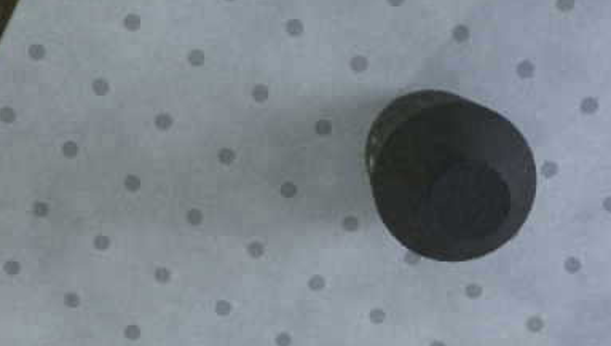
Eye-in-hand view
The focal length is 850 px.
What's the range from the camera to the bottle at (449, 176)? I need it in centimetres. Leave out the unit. 31.8
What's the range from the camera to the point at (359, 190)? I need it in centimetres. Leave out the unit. 46.4
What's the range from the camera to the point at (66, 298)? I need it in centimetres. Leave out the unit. 47.9
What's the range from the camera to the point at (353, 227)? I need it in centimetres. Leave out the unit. 46.7
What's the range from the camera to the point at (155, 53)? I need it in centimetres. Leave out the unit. 45.7
